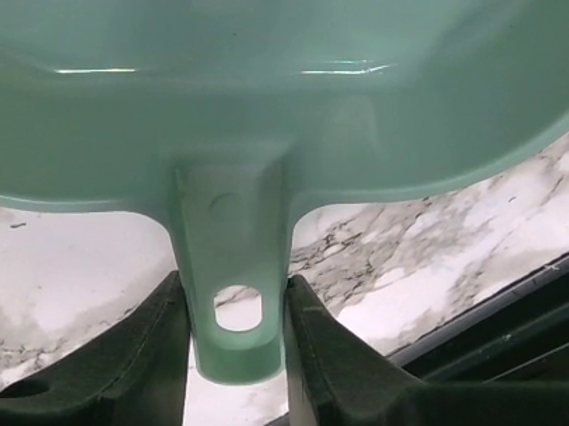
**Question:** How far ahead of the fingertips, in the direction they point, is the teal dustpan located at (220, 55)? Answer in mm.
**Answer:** In the pointing direction, the distance still to close between the jaws and the teal dustpan located at (220, 55) is 20 mm.

